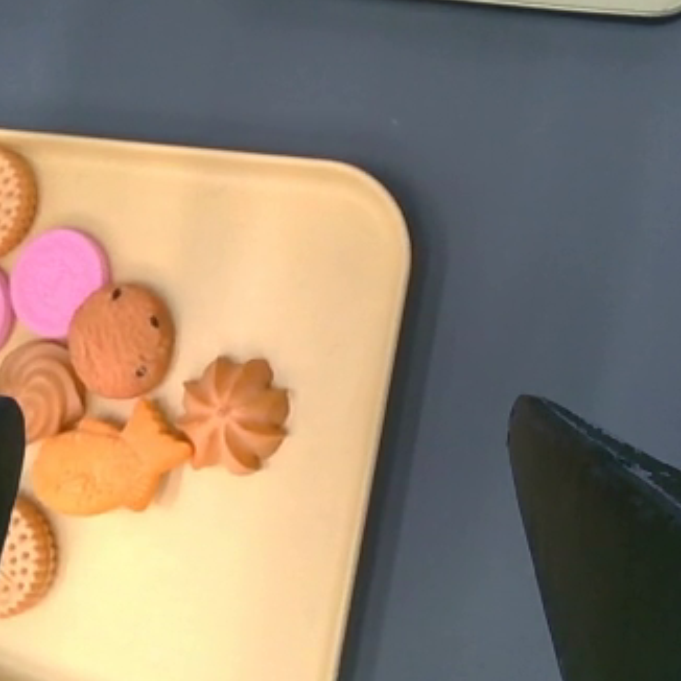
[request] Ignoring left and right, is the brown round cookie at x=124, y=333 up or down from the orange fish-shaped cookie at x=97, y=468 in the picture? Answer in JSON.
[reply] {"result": "up"}
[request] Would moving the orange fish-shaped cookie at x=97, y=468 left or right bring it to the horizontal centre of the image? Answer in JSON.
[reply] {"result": "right"}
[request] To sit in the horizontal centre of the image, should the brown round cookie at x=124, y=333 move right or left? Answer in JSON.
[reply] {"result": "right"}
